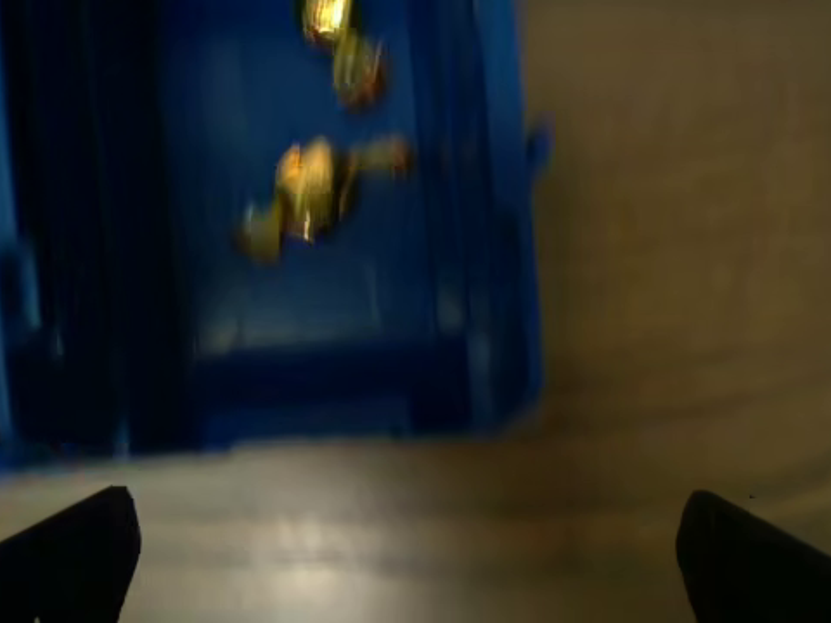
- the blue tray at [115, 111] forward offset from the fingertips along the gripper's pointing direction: 0.08 metres.
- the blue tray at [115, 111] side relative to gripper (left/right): Left.
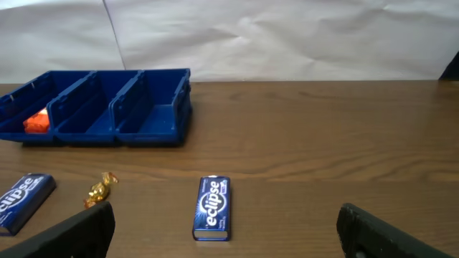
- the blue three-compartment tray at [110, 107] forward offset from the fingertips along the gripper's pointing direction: 0.25 metres.
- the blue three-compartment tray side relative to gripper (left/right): Left.
